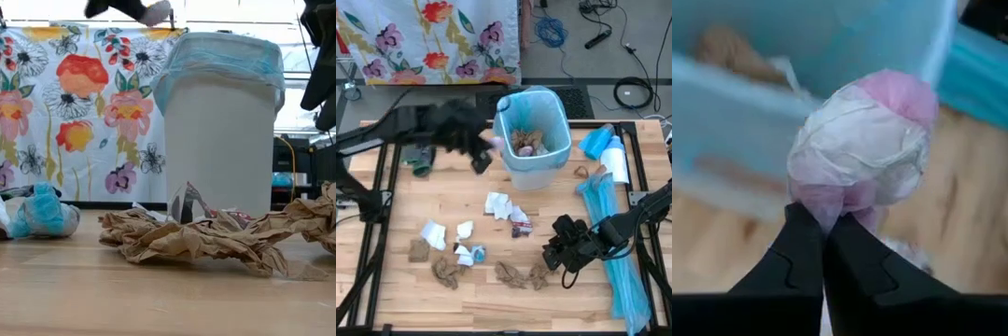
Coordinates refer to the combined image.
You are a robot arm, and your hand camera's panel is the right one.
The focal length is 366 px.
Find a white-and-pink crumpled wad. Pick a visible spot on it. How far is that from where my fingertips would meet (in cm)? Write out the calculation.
Where the fingertips would meet: pixel (823, 225), depth ~ 11.0 cm
White-and-pink crumpled wad: pixel (860, 147), depth ~ 9.6 cm
Ahead = object depth - fingertip depth = 9.6 - 11.0 = -1.4 cm
Right of the fingertips ~ 0.8 cm
Down from the fingertips ~ -2.3 cm
Distance = sqrt(ahead**2 + right**2 + down**2) = sqrt((-1.4)**2 + 0.8**2 + (-2.3)**2) = 2.8 cm
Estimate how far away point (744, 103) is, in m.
0.15
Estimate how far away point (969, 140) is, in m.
0.50
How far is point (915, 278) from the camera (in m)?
0.06
